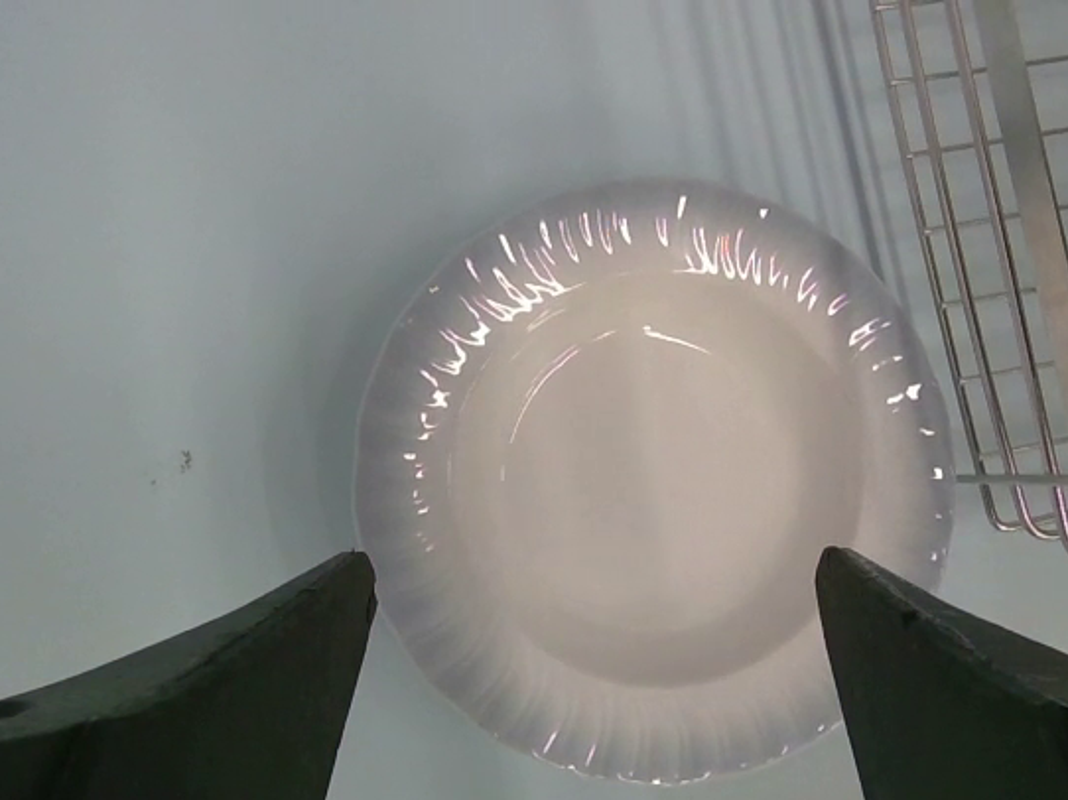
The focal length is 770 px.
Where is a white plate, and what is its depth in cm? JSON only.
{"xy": [645, 473], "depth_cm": 29.4}
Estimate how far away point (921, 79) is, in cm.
29.6
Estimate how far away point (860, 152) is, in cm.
31.3
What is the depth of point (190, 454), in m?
0.28
